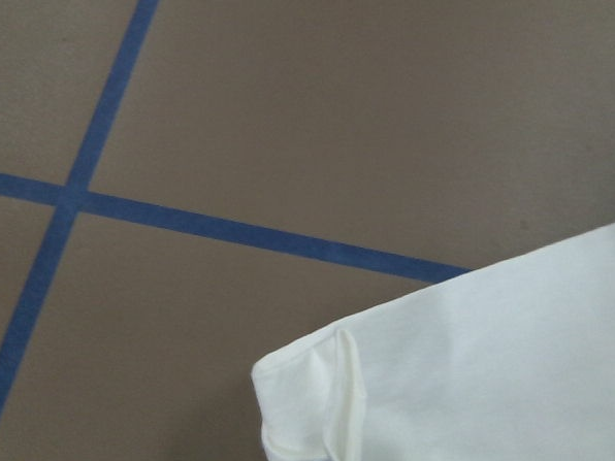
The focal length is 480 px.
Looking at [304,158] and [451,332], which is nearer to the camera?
[451,332]

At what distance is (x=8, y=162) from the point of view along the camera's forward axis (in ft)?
0.68

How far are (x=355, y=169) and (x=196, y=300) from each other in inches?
3.59

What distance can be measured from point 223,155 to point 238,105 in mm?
27

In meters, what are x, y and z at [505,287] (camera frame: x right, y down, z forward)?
(0.084, 0.024, 0.205)

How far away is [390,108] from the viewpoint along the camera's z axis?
0.23 metres

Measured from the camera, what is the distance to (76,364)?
184 millimetres

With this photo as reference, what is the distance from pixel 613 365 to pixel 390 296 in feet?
0.32

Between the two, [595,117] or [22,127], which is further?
[595,117]

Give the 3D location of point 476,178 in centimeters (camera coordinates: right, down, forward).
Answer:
(7.8, -2.4, 22.4)

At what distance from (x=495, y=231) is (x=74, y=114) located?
0.20m

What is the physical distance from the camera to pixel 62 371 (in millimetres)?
182

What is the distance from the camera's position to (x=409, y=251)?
21.0cm

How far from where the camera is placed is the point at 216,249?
0.20 metres

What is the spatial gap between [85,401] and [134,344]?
1.04 inches

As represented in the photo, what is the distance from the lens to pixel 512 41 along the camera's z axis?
9.87 inches

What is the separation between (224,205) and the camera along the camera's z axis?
0.21 meters

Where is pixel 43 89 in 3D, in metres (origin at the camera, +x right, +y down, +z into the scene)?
(-0.121, -0.065, 0.219)

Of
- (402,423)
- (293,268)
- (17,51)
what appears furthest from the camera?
(17,51)

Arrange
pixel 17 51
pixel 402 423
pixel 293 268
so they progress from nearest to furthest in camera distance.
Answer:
pixel 402 423 → pixel 293 268 → pixel 17 51

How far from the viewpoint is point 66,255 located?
0.20m

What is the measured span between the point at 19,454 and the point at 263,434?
3.53 inches
